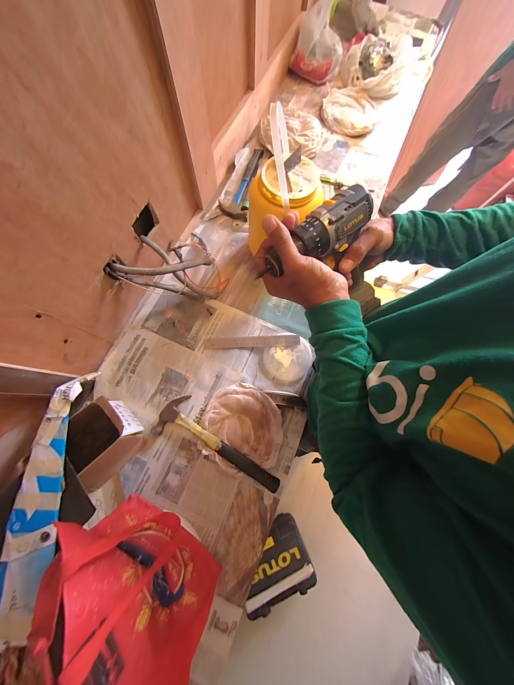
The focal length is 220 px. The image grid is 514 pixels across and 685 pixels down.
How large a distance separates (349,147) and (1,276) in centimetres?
98.0

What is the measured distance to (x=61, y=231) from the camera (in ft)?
1.113

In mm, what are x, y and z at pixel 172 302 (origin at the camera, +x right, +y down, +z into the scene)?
(-223, -105, 571)

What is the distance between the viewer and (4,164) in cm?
25.4

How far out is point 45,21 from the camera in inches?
9.39

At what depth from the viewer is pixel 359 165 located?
2.372ft

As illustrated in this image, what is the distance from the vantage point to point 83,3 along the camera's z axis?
262 mm

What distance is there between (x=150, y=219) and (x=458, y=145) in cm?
149.7

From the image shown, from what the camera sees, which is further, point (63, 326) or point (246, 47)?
point (246, 47)

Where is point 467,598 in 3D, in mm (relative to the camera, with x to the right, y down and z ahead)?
(119, 145, 123)

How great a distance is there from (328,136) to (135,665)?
4.209 feet

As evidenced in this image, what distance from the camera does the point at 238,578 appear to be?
0.423m

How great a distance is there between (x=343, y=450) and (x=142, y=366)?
47.0cm

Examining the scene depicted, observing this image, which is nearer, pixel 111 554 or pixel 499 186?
pixel 111 554

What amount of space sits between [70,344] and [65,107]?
0.360 metres

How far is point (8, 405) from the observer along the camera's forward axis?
1.153 ft

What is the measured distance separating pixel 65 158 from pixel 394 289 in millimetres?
1638

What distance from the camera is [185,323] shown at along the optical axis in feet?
1.846

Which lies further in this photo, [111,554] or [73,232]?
[73,232]

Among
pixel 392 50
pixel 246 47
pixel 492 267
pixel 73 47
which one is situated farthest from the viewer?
pixel 392 50

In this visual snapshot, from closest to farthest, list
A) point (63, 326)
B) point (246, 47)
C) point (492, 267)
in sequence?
point (492, 267) < point (63, 326) < point (246, 47)

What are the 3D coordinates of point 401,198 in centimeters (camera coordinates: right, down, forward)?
(92.6, -92.4, 140.1)

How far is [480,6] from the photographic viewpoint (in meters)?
0.986
